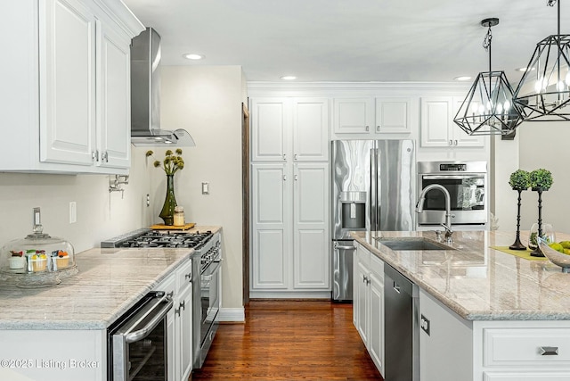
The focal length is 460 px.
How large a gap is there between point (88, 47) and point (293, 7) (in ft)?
4.49

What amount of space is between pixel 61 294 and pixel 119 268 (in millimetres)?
516

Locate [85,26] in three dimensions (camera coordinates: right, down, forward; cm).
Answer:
(-89, -73, 207)

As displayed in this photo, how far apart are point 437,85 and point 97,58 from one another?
402 centimetres

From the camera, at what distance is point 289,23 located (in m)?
3.25

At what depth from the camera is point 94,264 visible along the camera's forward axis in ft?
7.85

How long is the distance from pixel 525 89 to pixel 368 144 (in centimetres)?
209

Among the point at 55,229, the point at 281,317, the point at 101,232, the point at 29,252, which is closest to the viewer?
the point at 29,252

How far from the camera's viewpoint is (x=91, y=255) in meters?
2.67

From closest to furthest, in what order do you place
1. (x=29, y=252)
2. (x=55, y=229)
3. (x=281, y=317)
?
1. (x=29, y=252)
2. (x=55, y=229)
3. (x=281, y=317)

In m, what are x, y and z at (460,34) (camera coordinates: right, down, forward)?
(1.32, -1.17, 3.49)

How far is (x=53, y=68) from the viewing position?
1.76 m

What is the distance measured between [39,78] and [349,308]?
155 inches

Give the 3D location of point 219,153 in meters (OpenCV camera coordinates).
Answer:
(-0.62, -0.35, 4.38)

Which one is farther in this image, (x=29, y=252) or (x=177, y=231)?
(x=177, y=231)

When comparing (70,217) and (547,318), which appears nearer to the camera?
(547,318)

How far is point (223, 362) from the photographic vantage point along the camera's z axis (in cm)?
341

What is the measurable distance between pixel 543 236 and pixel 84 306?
84.5 inches

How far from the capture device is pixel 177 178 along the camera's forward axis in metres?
4.41

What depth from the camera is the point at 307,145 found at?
5.19 metres

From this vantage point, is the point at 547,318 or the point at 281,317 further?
the point at 281,317

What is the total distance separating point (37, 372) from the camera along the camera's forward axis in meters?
1.45

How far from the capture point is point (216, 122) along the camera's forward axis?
436 cm
